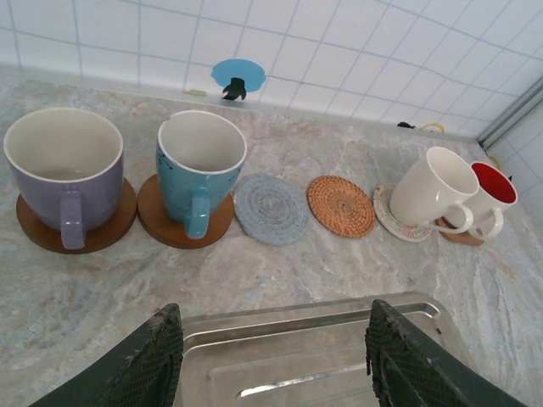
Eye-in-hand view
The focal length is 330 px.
Prompt: If the blue cup seen at (x=200, y=146) drifted to the right in the image, would it gain clearance from the white cup seen at (x=439, y=181)?
Response: no

Prompt: To push the purple cup seen at (x=63, y=152) aside, should the gripper travel along the right or left part of the frame?
Response: left

Prompt: Say someone nudges the white cup seen at (x=439, y=181) straight away from the middle of the picture. Would it slide right or left?
Response: right

Prompt: If you average the pixel positions of the purple cup seen at (x=63, y=152) and the blue cup seen at (x=200, y=146), is the result to the left or right of the purple cup seen at (x=63, y=152)?
Response: right

